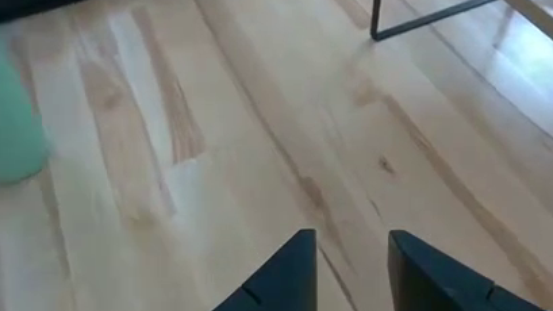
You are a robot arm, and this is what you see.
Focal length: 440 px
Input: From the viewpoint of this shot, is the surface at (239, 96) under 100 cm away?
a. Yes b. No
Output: a
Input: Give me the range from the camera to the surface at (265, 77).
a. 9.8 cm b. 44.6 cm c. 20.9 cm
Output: b
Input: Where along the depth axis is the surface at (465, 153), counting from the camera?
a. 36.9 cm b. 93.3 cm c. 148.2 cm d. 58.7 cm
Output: a
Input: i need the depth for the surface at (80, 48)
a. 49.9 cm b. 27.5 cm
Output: a
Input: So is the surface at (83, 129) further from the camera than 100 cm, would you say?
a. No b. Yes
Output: a
